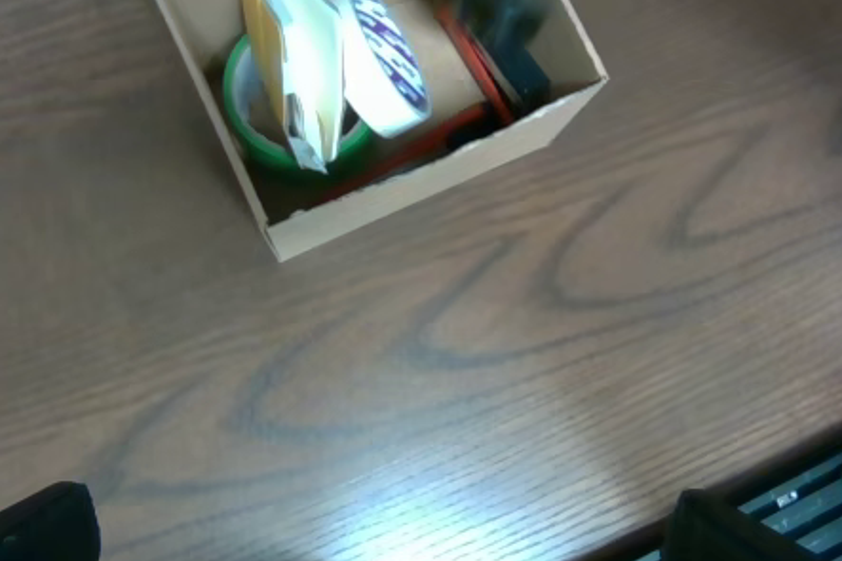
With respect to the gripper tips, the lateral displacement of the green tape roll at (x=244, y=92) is 0.075 m left.
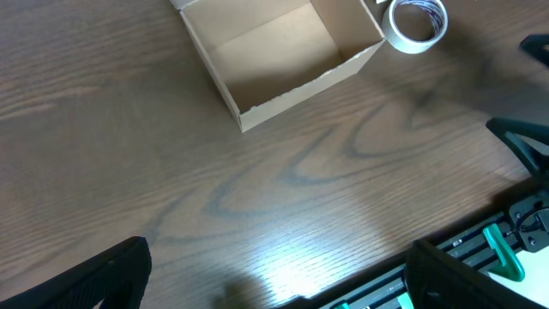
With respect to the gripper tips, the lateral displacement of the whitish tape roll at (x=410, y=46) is 0.195 m right.
